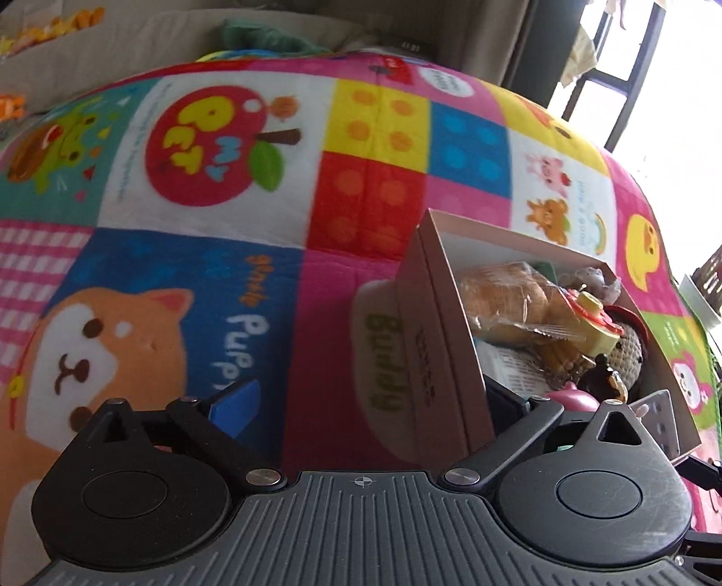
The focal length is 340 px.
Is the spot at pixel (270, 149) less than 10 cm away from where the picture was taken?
No
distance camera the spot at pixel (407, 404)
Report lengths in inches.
Maybe 7.5 in.
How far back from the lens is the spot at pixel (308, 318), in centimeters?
I'd estimate 21.9 cm.
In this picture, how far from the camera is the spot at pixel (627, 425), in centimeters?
Close to 6.8 cm.
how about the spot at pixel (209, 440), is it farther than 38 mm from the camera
Yes
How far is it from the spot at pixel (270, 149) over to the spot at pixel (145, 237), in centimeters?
Looks like 13.0 cm.
